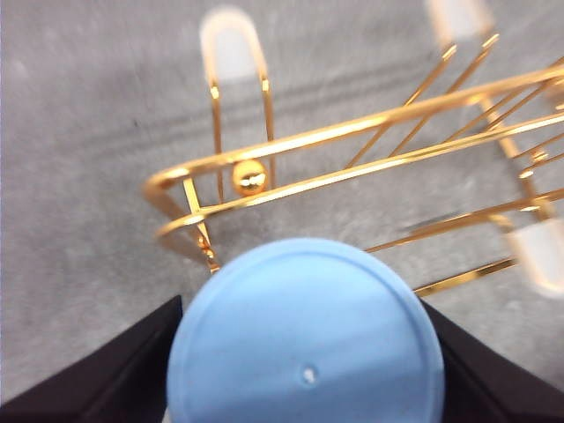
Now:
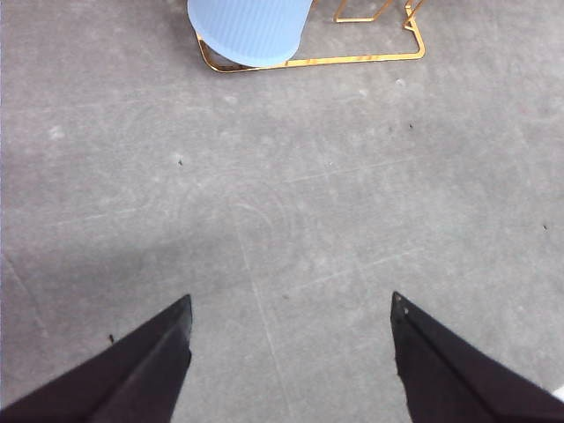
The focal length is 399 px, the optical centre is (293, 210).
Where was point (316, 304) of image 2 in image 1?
out of view
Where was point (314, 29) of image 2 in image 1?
[382, 244]
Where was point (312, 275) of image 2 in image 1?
out of view
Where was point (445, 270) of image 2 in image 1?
out of view
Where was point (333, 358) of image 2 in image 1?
out of view
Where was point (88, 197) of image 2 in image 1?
out of view
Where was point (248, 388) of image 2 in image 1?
out of view
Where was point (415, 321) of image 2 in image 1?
on the gripper
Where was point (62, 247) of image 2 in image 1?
out of view
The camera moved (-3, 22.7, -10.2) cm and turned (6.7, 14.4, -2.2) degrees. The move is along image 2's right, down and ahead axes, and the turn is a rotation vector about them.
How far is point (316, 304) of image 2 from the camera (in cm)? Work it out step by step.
Same point in image 1: out of view, so can't triangulate
Depth ≈ 29.3 cm
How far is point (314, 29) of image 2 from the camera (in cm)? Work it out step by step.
Same point in image 1: (382, 244)
Lens distortion: small
Corrected for the turn = (382, 244) rotated by (-6.7, -14.4, 2.2) degrees = (279, 292)
Parallax in y = 292 − 29 = 263 px
Pixels from centre = 292 − 210 = 82 px
Depth = (focal length × move down − pixels from centre × move ahead) / parallax = (399 × 22.7 − 82 × (-10.2)) / 263 = (9057.3 − (-836.4)) / 263 = 9893.7 / 263 = 37.6 cm
